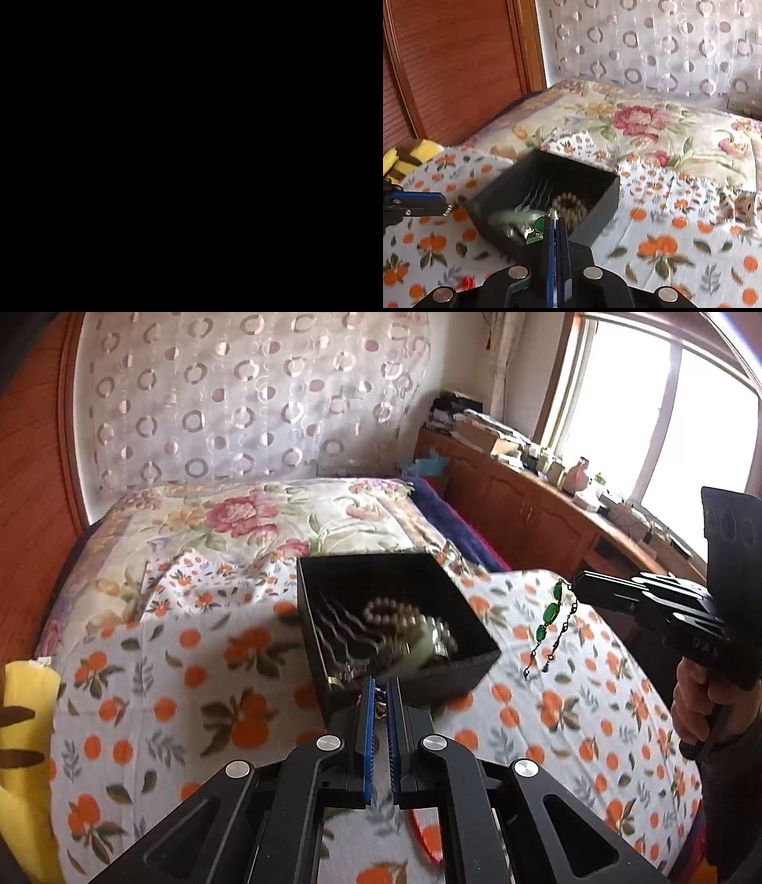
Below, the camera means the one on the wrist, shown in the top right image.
Along the viewing direction, how far away is the spot at pixel (487, 39) (inches)? Number only.
41.3
Compared with the spot at pixel (501, 261), is the spot at pixel (438, 77) closer to the camera? (yes/no)
No
how far the spot at pixel (479, 85) from the spot at pixel (471, 21)
Measure in inches. Number only.
12.9
Estimate the camera's range to the spot at pixel (479, 85). Measure in inches. Number only.
42.8
Less than 60 inches from the camera: is that where the spot at pixel (471, 21) is? (yes/no)
Yes
